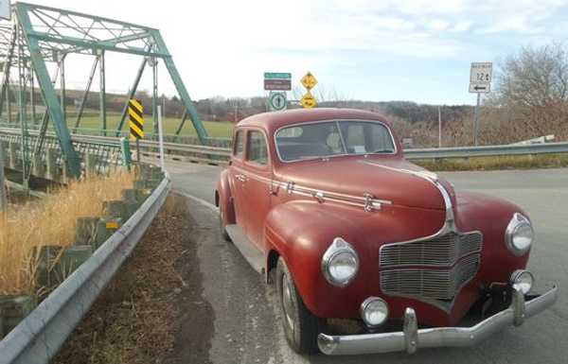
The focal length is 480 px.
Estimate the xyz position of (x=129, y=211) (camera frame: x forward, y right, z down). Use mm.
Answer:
(5719, -1827, 346)

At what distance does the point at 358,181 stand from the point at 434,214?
0.75m

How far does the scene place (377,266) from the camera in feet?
10.3

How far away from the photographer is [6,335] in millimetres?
2441

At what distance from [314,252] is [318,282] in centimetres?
19

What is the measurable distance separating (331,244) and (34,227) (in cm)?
279

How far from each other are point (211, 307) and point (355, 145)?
2085 millimetres

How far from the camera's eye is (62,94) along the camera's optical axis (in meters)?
31.0

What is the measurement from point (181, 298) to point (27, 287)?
177 cm

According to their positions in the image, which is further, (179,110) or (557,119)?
(179,110)

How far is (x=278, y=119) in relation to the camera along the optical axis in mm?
5086

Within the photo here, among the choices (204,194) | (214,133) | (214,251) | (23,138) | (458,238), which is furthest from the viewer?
(214,133)

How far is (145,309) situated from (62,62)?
106 ft

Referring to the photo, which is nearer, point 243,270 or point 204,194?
point 243,270

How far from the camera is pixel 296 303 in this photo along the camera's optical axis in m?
3.35

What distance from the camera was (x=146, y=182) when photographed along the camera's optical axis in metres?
8.31

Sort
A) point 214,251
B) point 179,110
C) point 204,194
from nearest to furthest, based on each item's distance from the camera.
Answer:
point 214,251 → point 204,194 → point 179,110

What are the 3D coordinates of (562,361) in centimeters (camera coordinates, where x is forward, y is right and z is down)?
(324, 187, 120)

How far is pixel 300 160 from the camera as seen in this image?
4.69 metres

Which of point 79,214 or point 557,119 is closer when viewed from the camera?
point 79,214

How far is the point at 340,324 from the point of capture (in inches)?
151

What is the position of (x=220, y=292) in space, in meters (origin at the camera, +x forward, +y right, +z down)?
(4.85, -0.64, 1.11)

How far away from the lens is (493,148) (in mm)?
15000
